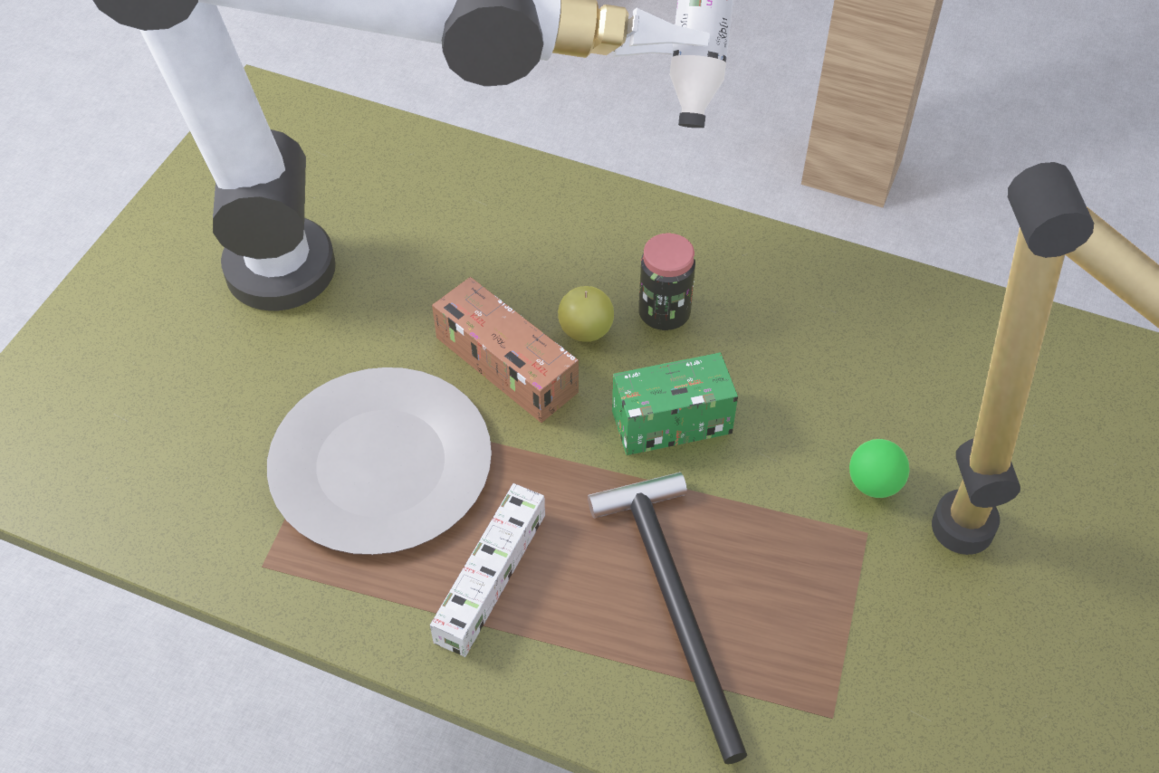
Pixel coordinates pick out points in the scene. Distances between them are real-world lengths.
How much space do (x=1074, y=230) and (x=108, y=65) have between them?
2.766m

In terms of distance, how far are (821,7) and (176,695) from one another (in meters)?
2.257

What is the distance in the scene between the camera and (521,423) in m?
1.620

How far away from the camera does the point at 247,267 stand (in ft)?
5.649

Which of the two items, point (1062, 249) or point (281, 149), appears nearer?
point (1062, 249)

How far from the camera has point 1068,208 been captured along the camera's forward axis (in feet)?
3.527

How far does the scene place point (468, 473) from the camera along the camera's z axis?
1.562 m

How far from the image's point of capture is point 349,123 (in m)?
1.930

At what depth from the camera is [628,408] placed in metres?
1.538

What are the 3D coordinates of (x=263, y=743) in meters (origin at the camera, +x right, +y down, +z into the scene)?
(-0.530, 0.598, 2.271)

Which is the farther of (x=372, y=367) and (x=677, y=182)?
(x=677, y=182)

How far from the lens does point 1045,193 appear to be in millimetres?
1089

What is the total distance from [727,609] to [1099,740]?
15.69 inches

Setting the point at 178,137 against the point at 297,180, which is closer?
the point at 297,180

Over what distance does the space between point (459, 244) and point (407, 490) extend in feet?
1.268

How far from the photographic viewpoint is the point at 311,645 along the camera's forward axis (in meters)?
1.448

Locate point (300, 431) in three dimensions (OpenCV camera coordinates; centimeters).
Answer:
(-32.9, 5.3, 159.8)
